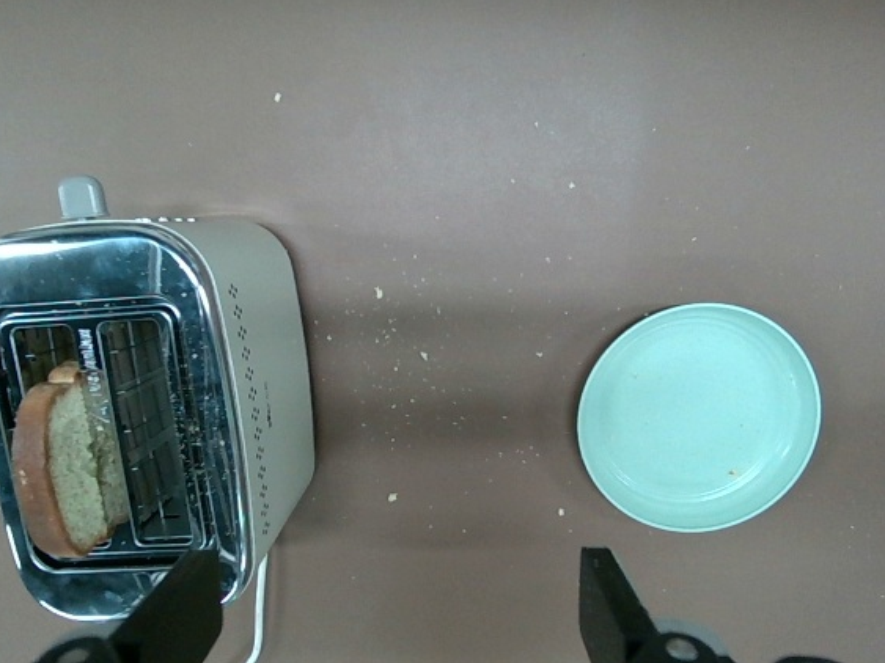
gripper pushed 100mm where it points... still short of the shiny metal toaster near x=253, y=402? (yes/no)
Yes
Does the end effector need a leftward or rightward shift to align with the shiny metal toaster near x=253, y=402?
left
